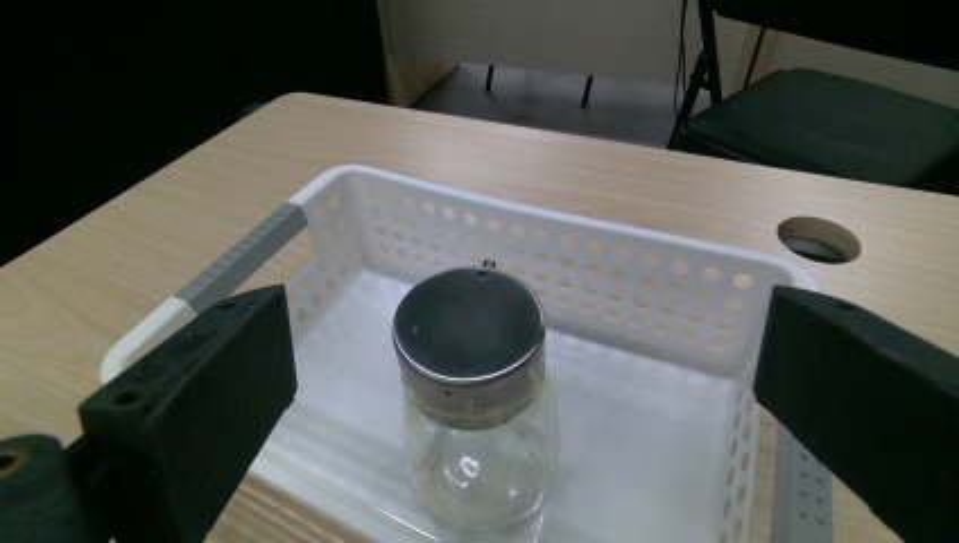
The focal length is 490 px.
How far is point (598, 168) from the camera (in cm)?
41.6
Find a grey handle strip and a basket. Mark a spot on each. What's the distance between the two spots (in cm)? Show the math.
Grey handle strip: pixel (240, 261), depth ≈ 24.9 cm
Basket: pixel (654, 297), depth ≈ 25.5 cm
Offset across the image ≈ 21.3 cm
Depth offset = 25.5 − 24.9 = 0.6 cm
Distance = √(offset across the image² + depth offset²) = √(21.3² + 0.6²) = 21.3 cm
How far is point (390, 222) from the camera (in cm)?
31.0
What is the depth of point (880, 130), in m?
0.83
